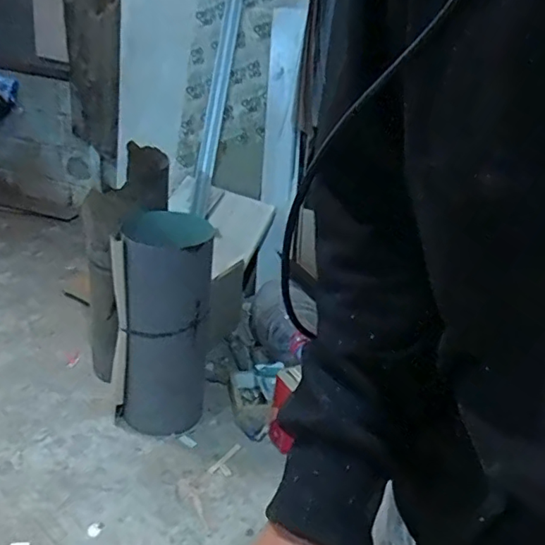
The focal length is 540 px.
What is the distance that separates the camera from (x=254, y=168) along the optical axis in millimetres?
2305

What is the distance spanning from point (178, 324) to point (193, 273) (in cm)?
14.6

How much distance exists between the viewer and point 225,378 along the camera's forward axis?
201.9 cm

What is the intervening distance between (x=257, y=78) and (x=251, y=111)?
0.14 meters

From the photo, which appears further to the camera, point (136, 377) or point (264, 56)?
point (264, 56)

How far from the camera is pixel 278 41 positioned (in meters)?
2.24

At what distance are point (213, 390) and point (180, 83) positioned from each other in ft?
5.24

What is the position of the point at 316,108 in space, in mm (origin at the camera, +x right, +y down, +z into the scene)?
(164, -614, 2041)

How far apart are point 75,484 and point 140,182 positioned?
35.15 inches

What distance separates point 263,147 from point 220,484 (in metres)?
1.41

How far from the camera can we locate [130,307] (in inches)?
55.81

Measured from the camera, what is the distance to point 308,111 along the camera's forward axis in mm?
2037

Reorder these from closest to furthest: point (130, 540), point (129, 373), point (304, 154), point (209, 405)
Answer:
point (130, 540) < point (129, 373) < point (209, 405) < point (304, 154)

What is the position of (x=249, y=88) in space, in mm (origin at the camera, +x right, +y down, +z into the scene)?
(-98, -779, 2299)

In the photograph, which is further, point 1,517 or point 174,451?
point 174,451

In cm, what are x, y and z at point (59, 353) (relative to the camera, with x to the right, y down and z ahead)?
(-78.0, 29.7, 198.8)

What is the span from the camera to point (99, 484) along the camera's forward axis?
1.48m

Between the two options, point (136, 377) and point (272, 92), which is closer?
point (136, 377)

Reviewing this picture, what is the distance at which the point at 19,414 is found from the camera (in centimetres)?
170.9

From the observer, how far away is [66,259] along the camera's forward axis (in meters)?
2.64

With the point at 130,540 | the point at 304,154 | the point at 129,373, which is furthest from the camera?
the point at 304,154

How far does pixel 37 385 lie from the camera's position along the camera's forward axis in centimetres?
182.6

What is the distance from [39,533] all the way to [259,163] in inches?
62.60
